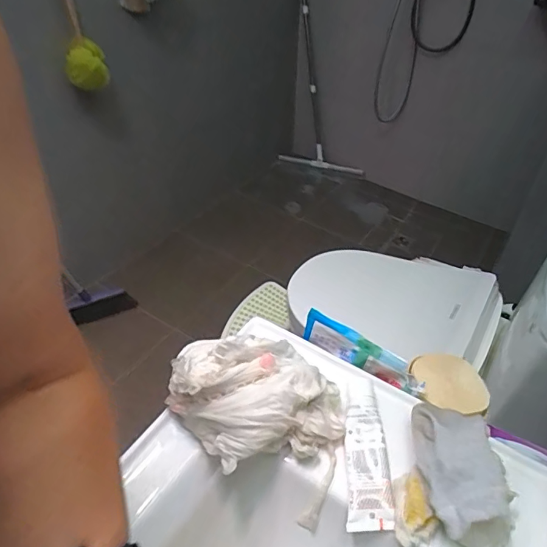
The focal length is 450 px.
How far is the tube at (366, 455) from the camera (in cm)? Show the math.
Edges: (366, 379), (370, 532)
Real span ≈ 14.9 cm
Apparent span = √((370 - 366)² + (532 - 379)²) = 153 px
Depth = focal length × real span / apparent span = 450 × 14.9 / 153 = 43.8 cm
